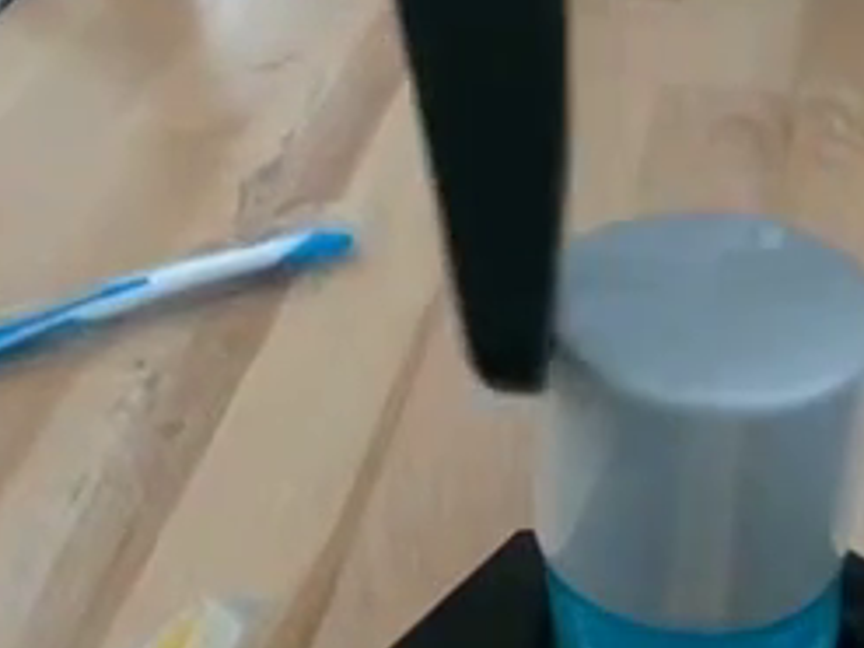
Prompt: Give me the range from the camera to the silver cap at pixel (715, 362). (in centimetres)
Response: 7.0 cm

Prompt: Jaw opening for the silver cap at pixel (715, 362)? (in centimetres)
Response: 2.0 cm

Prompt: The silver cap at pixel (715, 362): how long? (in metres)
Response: 0.029 m

